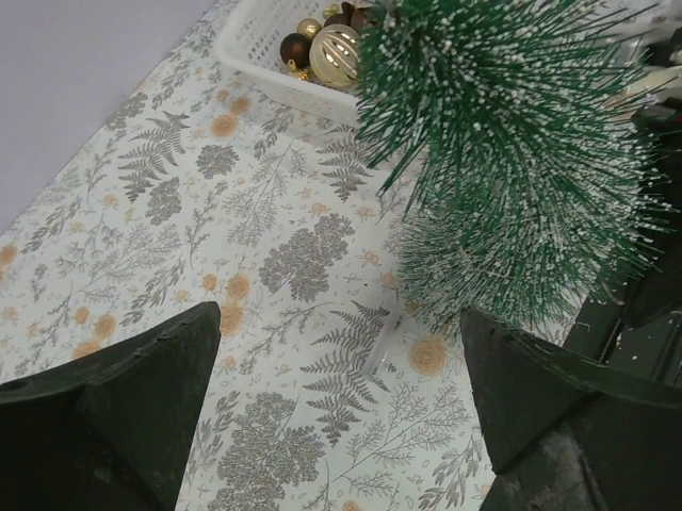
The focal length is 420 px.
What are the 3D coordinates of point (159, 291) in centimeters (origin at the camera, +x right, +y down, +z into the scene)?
(-23.2, 4.0, 52.3)

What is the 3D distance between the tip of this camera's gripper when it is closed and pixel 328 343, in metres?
0.331

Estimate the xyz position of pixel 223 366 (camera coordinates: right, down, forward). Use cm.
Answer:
(-13.7, 12.4, 47.8)

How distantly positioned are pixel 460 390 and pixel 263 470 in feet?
0.733

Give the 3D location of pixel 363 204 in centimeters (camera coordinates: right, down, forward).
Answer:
(2.7, -6.9, 52.6)

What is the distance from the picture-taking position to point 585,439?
73 mm

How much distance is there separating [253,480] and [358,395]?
5.53 inches

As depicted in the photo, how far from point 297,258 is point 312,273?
1.10 inches

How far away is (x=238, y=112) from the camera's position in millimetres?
608

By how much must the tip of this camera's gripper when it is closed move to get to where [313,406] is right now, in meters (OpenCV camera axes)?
(-0.029, 0.140, 0.300)

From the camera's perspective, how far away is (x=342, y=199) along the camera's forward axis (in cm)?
53.3

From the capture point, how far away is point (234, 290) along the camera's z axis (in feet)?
1.672

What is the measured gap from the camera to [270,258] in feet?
1.701

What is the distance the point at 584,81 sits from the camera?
5.29 inches

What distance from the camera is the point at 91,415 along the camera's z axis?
0.074 metres

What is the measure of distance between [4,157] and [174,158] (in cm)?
21.1

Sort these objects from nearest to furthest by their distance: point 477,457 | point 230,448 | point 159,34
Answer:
1. point 477,457
2. point 230,448
3. point 159,34

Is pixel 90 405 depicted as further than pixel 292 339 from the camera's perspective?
No

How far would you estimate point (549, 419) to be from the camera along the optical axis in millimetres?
86

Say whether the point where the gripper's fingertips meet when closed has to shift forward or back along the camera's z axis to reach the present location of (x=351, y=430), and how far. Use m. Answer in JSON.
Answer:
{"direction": "forward", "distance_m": 0.286}

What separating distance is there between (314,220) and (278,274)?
8.2 centimetres

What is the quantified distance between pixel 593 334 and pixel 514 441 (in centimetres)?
40.5

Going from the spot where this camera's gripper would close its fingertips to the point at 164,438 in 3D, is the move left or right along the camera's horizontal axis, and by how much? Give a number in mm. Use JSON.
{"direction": "left", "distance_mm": 43}

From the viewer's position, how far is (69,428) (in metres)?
0.068

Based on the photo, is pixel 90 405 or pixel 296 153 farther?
pixel 296 153

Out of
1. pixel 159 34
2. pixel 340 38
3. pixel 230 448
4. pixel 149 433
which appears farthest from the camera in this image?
pixel 159 34

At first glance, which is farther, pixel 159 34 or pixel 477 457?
pixel 159 34
